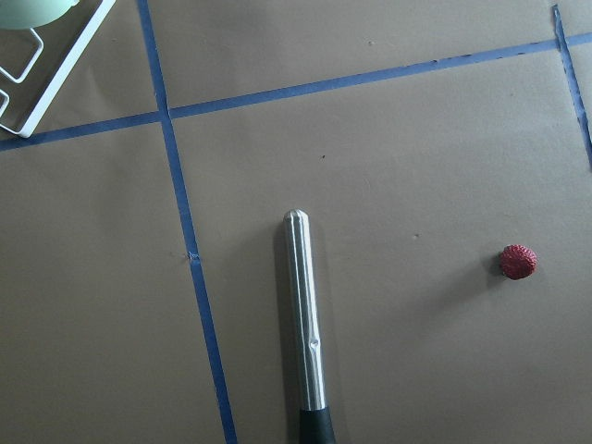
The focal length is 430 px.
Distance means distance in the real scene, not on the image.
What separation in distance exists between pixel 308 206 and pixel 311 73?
12.9cm

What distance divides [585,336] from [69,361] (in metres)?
0.477

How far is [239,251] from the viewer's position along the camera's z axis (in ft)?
1.291

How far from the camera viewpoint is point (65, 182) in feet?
1.266

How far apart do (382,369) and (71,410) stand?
276mm

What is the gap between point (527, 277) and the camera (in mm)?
412

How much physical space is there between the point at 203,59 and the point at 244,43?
1.63 inches

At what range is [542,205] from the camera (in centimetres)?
41.9

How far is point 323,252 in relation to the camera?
0.400 m

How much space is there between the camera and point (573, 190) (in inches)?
16.63

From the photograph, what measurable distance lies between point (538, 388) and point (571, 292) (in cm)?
9.7

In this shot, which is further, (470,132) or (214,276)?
(470,132)

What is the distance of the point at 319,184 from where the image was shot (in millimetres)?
404

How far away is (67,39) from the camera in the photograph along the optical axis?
39.4cm

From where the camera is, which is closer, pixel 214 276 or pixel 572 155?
pixel 214 276

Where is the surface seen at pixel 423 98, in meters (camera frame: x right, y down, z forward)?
(0.123, -0.123, 0.419)

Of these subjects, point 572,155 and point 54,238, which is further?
point 572,155

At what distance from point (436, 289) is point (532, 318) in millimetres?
98

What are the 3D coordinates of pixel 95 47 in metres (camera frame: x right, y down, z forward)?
(-0.186, -0.164, 0.398)

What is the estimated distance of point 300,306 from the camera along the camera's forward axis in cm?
38.2

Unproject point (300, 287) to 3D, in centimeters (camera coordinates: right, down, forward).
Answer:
(0.3, 5.6, 38.3)
